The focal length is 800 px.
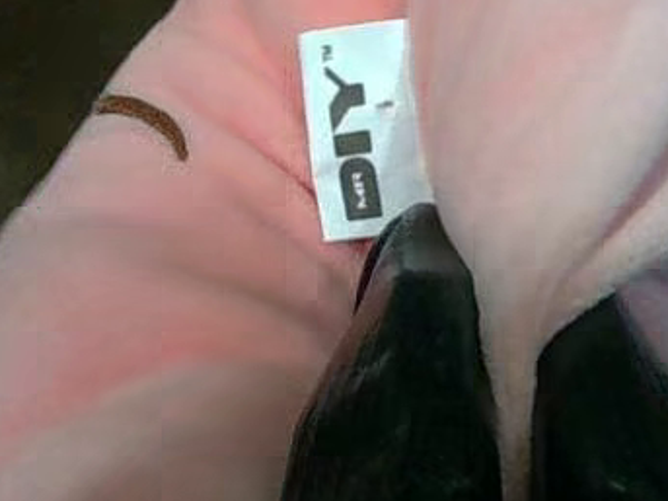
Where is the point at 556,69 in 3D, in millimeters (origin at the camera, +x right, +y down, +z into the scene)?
(23, -19, 80)

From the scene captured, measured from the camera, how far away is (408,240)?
0.079 m

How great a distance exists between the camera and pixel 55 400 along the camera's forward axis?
94 mm

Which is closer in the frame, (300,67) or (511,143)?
(511,143)

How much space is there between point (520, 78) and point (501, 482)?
42 millimetres

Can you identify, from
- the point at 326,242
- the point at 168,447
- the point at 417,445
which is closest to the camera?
the point at 417,445

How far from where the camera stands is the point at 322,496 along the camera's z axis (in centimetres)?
6.5

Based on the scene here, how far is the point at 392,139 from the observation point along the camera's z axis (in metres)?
0.107

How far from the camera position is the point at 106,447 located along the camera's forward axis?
0.287 feet

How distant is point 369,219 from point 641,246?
0.144 feet

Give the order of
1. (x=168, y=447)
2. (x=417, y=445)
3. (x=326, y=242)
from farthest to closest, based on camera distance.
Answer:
(x=326, y=242)
(x=168, y=447)
(x=417, y=445)

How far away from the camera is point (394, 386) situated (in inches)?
2.56

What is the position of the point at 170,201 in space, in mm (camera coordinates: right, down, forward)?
(-25, -7, 124)

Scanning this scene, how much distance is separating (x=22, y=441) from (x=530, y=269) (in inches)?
2.26

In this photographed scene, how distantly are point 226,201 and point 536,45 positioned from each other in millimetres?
57

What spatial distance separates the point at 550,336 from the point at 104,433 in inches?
1.91

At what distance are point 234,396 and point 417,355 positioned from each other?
0.034 meters

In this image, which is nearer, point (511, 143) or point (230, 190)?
point (511, 143)

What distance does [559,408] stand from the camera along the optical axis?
65 mm

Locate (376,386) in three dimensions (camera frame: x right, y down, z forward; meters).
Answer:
(0.003, 0.011, 0.066)

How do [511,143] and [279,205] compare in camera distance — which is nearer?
[511,143]

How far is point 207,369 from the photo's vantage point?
98 millimetres

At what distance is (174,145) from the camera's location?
132 millimetres
